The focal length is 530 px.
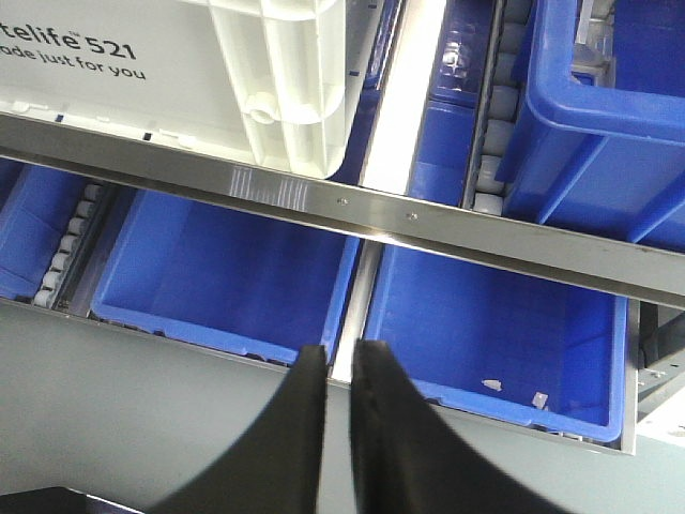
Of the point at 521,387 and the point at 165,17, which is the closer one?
the point at 165,17

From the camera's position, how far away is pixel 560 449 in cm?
90.8

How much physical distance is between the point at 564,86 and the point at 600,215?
0.14 m

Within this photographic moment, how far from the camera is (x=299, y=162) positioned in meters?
0.39

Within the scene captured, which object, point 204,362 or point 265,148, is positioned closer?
point 265,148

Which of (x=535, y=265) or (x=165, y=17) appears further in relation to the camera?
(x=535, y=265)

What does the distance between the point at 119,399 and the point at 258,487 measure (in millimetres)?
991

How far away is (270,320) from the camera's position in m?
0.90

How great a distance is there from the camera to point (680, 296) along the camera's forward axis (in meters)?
0.40

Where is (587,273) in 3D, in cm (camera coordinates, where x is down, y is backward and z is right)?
(2.5, -39.6, 18.2)

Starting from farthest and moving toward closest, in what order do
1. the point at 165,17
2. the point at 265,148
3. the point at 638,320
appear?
the point at 638,320 → the point at 265,148 → the point at 165,17

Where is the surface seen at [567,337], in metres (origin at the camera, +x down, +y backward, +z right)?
(0.153, -0.834, 0.353)

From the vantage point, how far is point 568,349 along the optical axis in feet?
2.69

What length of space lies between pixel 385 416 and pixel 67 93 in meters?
0.40

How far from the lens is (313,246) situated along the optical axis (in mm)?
946

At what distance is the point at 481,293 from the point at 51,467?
0.78 meters

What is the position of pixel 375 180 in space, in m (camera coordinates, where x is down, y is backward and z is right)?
(-0.045, -0.400, 0.025)

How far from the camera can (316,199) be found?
412 millimetres

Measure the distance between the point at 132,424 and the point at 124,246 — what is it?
1.151 feet

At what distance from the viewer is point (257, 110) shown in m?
0.34

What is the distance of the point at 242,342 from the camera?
76.8 cm

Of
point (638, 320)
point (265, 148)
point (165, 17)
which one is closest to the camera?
point (165, 17)

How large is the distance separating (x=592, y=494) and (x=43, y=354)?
38.54 inches
